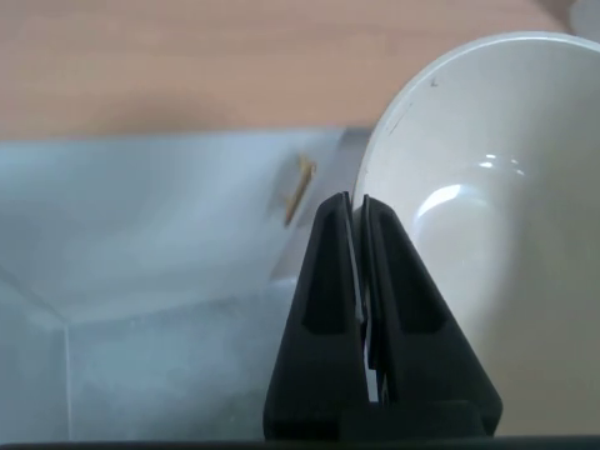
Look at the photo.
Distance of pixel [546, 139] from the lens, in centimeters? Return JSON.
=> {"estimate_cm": 16.0}
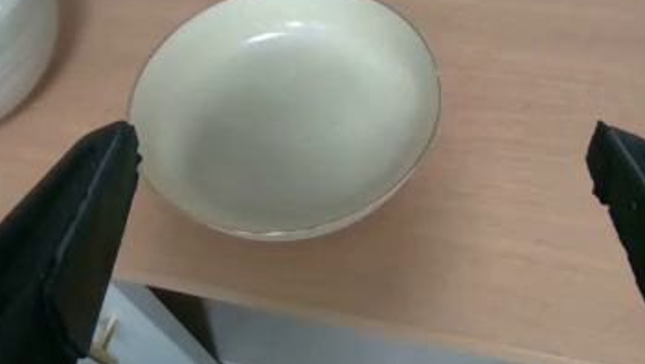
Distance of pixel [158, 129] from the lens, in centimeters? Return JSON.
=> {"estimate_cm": 27.7}
